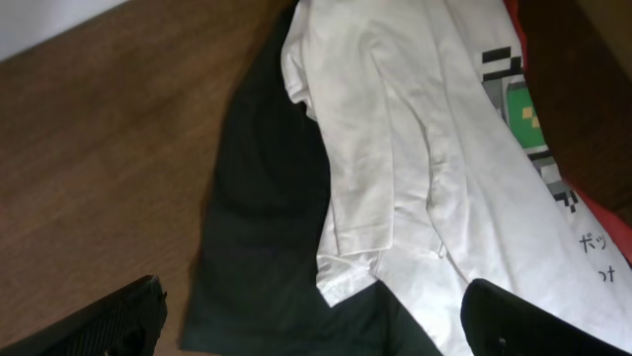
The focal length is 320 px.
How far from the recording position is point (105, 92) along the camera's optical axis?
0.291 m

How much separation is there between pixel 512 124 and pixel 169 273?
1.064ft

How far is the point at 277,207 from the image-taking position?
0.284 meters

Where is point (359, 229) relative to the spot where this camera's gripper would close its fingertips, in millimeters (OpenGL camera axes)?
(40, -10, -177)

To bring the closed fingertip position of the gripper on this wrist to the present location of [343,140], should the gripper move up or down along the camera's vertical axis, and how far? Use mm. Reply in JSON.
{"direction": "up", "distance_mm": 66}

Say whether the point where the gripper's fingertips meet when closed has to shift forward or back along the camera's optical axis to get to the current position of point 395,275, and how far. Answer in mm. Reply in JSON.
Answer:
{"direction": "forward", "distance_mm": 173}

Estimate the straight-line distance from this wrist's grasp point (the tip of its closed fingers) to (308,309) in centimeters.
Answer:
19.7

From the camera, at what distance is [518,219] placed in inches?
10.54

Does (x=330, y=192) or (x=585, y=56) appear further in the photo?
(x=585, y=56)

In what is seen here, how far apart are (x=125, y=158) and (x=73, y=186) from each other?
0.050 m

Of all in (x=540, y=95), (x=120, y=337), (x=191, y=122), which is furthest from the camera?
(x=540, y=95)

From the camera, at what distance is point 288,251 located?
0.280 meters

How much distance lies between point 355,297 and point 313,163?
12.2 centimetres

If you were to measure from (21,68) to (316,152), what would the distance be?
280 millimetres

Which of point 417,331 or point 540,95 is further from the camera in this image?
point 540,95

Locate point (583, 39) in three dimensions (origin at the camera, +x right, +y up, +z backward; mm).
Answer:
(279, 142, -328)

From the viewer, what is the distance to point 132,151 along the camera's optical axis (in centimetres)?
28.6

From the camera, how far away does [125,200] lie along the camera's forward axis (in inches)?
11.04

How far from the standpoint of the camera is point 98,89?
291 millimetres

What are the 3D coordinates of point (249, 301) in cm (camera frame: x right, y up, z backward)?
(-5.5, -10.6, -27.3)

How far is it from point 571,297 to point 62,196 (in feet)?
1.462

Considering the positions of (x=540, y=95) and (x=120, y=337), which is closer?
(x=120, y=337)

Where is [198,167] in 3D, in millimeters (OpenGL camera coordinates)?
(-103, 8, -287)

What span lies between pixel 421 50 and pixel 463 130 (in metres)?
0.076

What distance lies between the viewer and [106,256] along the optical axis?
273mm

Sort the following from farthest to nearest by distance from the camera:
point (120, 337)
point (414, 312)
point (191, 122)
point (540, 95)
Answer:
1. point (540, 95)
2. point (191, 122)
3. point (414, 312)
4. point (120, 337)

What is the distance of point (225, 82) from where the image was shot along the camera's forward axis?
11.76 inches
